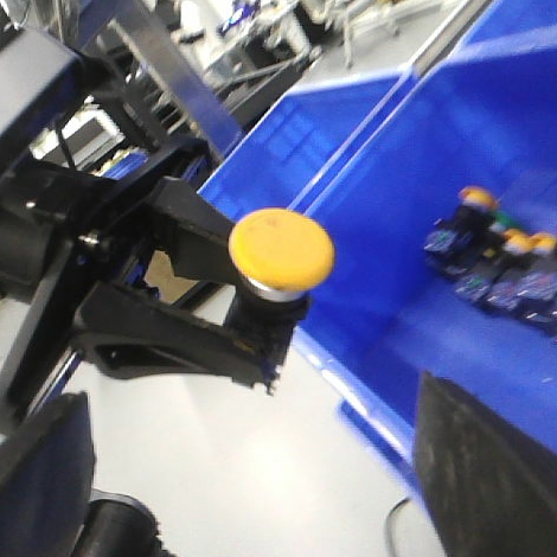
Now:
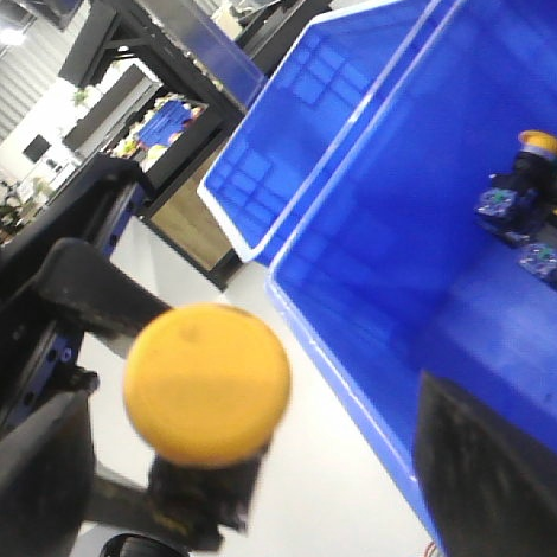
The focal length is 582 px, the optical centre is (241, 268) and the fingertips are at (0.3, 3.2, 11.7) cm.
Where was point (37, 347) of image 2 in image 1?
[131, 255]
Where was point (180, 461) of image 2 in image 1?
[269, 286]
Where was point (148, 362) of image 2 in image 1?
[248, 233]
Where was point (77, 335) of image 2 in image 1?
[147, 258]
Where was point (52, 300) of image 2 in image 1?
[161, 211]
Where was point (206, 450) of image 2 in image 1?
[287, 280]
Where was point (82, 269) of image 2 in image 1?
[179, 196]
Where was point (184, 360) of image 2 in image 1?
[270, 234]
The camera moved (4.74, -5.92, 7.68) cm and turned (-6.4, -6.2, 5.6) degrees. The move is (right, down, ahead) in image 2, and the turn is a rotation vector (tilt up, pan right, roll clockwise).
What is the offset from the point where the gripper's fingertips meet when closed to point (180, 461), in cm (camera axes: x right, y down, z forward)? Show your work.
Same point in image 1: (269, 286)
Lens distortion: small
Corrected for the turn = (269, 286) rotated by (6.4, 6.2, -5.6) degrees = (331, 215)
Disparity in y = 215 - 461 = -246 px
Pixels from centre = 215 - 268 = -53 px
Depth = (focal length * move down - pixels from centre * move ahead) / disparity = (582 * (-5.92) - (-53) * 7.68) / (-246) = (-3445.44 - (-407.04)) / (-246) = -3038.4 / (-246) = 12.4 cm
Right of the camera = (x - centre x) * depth / focal length = (180 - 241) * 12.4 / 582 = -1.3 cm
Down from the camera = (y - centre y) * depth / focal length = (461 - 268) * 12.4 / 582 = 4.1 cm
Offset = (right, down, depth) - fingertips = (-1.3, 4.1, 12.4) - (0.3, 3.2, 11.7) = (-1.6, 0.9, 0.7) cm
Between the fingers? maybe
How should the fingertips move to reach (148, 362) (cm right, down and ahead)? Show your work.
Same point in image 1: (248, 233)
Lens distortion: small
Corrected for the turn = (248, 233) rotated by (6.4, 6.2, -5.6) degrees = (305, 163)
Disparity in y = 163 - 362 = -199 px
Pixels from centre = 163 - 268 = -105 px
Depth = (focal length * move down - pixels from centre * move ahead) / disparity = (582 * (-5.92) - (-105) * 7.68) / (-199) = (-3445.44 - (-806.4)) / (-199) = -2639.04 / (-199) = 13.3 cm
Right of the camera = (x - centre x) * depth / focal length = (148 - 241) * 13.3 / 582 = -2.1 cm
Down from the camera = (y - centre y) * depth / focal length = (362 - 268) * 13.3 / 582 = 2.1 cm
Offset = (right, down, depth) - fingertips = (-2.1, 2.1, 13.3) - (0.3, 3.2, 11.7) = (-2.4, -1.1, 1.6) cm
Between the fingers? no
